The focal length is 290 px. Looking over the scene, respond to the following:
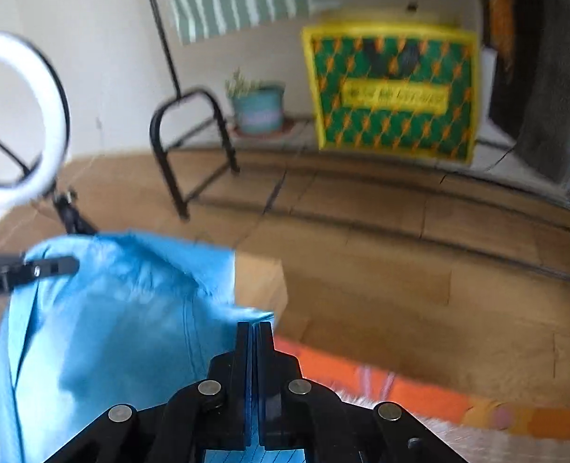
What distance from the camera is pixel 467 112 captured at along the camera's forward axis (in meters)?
0.434

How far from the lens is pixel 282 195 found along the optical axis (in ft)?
2.967

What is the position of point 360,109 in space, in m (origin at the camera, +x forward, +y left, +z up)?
(0.526, -0.154, 0.245)

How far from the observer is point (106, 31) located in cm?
107.5

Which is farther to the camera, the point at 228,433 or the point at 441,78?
the point at 441,78

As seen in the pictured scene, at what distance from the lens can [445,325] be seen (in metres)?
0.507

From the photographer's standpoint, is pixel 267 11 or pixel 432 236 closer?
pixel 267 11

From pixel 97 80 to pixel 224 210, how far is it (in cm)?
138.3

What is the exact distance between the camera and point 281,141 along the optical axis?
707mm

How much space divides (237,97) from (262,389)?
72.3 centimetres

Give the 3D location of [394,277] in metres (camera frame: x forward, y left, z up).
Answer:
(0.619, -0.252, -0.099)

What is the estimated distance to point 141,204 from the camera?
106.6 cm

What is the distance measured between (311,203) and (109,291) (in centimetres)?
70.7

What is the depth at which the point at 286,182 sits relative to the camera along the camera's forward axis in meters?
0.958

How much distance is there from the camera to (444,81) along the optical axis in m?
0.417

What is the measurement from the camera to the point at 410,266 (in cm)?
63.3

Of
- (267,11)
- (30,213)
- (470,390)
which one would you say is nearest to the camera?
(470,390)

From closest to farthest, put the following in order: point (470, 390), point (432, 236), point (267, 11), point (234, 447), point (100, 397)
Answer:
point (234, 447)
point (100, 397)
point (470, 390)
point (267, 11)
point (432, 236)

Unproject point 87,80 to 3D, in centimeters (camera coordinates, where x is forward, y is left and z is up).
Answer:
(136.9, 124.4, 103.6)

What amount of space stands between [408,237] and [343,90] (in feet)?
1.304

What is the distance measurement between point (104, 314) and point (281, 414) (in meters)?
0.167
